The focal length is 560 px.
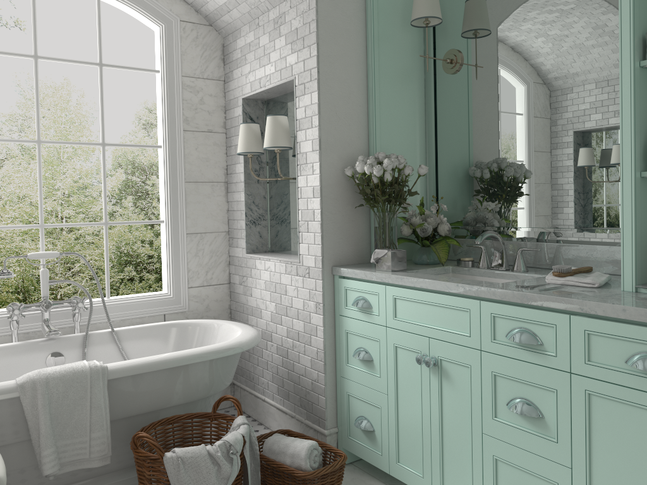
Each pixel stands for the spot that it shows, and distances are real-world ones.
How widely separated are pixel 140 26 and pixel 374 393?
7.75m

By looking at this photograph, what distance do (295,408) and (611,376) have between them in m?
2.04

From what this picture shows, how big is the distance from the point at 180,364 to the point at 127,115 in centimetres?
679

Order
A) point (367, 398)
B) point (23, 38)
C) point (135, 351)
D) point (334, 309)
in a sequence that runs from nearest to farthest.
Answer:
point (367, 398), point (334, 309), point (135, 351), point (23, 38)

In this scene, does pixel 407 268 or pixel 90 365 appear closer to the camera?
pixel 90 365

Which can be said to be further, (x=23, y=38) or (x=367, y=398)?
(x=23, y=38)

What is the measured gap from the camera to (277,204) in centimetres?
391

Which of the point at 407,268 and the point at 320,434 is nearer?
the point at 407,268

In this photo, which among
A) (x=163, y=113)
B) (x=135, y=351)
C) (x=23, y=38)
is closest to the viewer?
(x=135, y=351)

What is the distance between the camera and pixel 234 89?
399cm

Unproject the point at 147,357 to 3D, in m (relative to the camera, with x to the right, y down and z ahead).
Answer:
(-0.87, 0.69, 2.77)

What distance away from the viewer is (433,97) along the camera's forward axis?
11.4ft

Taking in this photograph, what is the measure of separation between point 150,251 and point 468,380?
735 centimetres

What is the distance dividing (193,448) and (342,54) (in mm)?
2211

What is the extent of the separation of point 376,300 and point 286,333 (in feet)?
2.77

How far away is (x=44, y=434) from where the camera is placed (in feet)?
7.73

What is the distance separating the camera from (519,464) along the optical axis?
2216 millimetres

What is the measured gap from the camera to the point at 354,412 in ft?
10.2

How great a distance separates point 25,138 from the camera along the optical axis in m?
7.92

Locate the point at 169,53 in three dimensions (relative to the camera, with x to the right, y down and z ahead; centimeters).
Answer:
(-107, -115, 389)

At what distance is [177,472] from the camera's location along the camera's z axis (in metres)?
2.26

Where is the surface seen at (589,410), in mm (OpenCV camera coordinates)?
(937, 677, 1975)

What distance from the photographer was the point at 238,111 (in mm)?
3957
